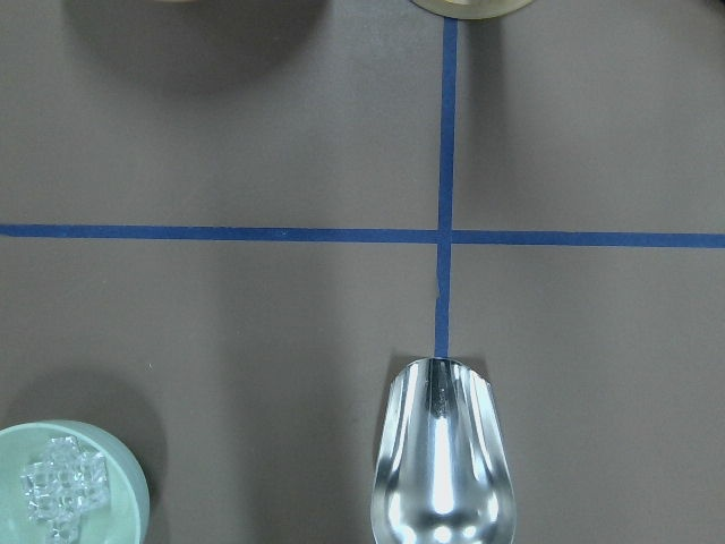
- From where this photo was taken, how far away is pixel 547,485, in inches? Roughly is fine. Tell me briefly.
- Maybe 15 inches.
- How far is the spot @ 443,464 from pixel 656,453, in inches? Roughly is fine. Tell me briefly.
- It comes to 6 inches.
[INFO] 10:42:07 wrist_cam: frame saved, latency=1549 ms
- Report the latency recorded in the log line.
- 1549 ms
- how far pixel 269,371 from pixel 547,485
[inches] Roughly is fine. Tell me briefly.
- That's roughly 9 inches.
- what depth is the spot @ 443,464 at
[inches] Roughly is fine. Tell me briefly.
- The depth is 14 inches.
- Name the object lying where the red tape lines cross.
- Nothing; the tape is blue
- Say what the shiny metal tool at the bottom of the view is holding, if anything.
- Nothing visible
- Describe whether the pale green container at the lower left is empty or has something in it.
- It has some clear, shiny pieces in it.
